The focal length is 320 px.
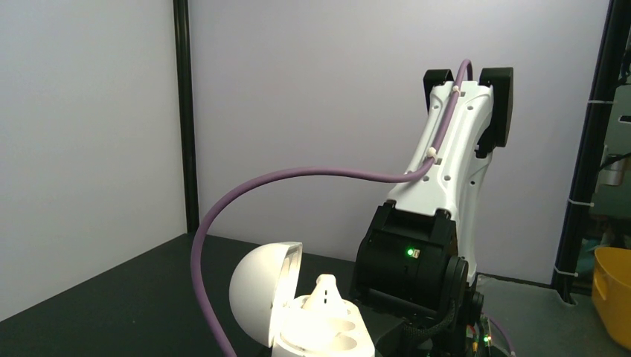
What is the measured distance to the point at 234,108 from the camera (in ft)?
3.06

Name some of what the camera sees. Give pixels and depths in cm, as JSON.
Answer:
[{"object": "yellow bin", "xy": [614, 294], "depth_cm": 54.9}]

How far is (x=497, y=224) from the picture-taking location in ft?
2.48

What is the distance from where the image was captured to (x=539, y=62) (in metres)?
0.67

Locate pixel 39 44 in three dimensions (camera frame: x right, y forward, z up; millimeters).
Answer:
(-526, 606, 259)

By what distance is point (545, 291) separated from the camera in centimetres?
71.6

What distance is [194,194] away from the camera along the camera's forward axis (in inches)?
40.37

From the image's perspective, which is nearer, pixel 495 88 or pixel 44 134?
pixel 495 88

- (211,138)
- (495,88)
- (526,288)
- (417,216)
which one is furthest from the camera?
(211,138)

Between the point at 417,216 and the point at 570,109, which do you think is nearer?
the point at 417,216

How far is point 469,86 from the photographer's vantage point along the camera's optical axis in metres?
0.34

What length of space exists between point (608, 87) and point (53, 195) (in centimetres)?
111.9

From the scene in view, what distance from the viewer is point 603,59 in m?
0.61

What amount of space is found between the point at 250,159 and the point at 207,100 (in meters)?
0.22

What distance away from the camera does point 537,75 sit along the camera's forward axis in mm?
670

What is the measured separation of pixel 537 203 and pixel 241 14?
871 mm

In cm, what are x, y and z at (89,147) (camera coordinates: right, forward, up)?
(-51.1, 71.7, 7.5)

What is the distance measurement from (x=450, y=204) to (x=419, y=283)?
0.07 metres
